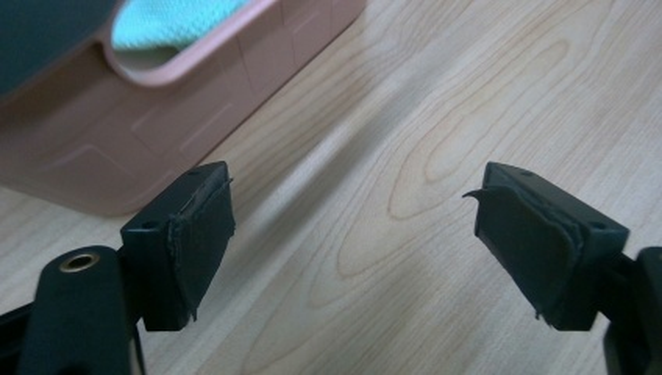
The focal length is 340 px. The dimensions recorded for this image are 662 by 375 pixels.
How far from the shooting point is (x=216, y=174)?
96mm

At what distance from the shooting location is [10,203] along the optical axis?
5.49 inches

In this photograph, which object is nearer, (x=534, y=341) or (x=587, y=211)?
(x=587, y=211)

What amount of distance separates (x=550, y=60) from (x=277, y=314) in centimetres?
16.9

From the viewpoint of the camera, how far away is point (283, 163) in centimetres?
14.4

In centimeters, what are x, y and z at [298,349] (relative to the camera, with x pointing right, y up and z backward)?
(-1.1, -5.6, -11.7)

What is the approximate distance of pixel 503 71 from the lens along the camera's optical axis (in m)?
0.159

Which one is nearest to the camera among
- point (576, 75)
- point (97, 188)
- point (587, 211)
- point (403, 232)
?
point (587, 211)

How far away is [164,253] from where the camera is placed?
6.7 cm

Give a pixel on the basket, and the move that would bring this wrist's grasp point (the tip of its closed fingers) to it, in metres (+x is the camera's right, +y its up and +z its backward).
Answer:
(92, 139), offset (-0.075, 0.015, 0.020)

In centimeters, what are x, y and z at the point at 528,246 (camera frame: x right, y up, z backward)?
(4.7, -1.4, -8.0)

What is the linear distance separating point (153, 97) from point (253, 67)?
41mm

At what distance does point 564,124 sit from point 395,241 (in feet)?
0.306

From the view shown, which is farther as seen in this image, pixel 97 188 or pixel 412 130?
pixel 412 130

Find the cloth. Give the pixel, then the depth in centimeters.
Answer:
(167, 21), 13.4 centimeters

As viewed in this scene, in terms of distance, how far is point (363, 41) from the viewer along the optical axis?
16.8 centimetres

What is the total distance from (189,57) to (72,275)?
6.6 cm

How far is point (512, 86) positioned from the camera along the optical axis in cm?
15.6

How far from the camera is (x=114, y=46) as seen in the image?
0.451ft
